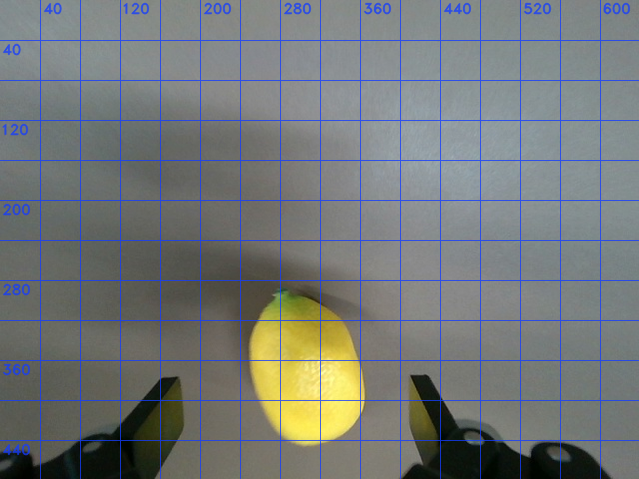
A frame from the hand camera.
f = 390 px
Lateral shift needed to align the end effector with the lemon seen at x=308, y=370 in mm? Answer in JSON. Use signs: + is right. {"right_mm": 4}
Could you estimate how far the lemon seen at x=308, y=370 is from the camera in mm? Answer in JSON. {"answer_mm": 203}
